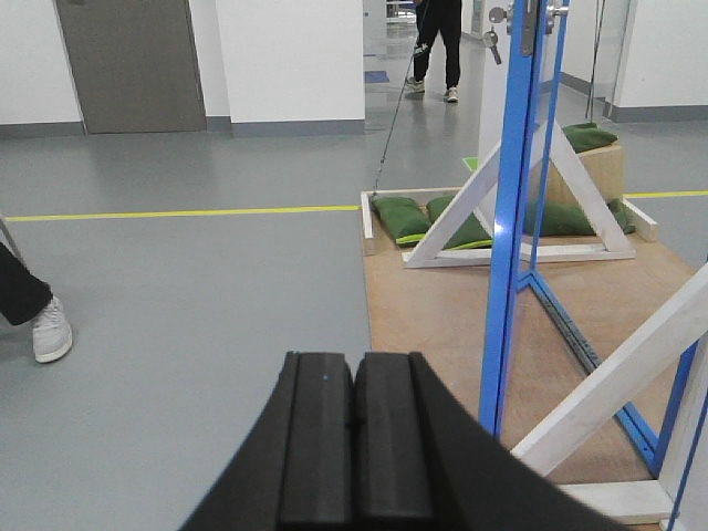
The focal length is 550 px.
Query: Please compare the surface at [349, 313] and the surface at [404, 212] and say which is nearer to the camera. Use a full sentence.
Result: Between the surface at [404, 212] and the surface at [349, 313], the nearer to the camera turns out to be the surface at [349, 313].
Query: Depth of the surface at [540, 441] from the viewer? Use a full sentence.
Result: The z-distance from the camera to the surface at [540, 441] is 1.02 m.
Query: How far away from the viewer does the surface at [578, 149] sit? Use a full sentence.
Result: The surface at [578, 149] lies at roughly 2.32 m from the camera.
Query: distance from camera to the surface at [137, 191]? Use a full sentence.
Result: The estimated depth of the surface at [137, 191] from the camera is 3.00 m.
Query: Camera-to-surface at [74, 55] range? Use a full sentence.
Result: As far as I can tell, the surface at [74, 55] is 3.96 m from the camera.
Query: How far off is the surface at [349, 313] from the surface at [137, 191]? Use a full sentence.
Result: The segment joining the surface at [137, 191] and the surface at [349, 313] has a length of 1.73 m.
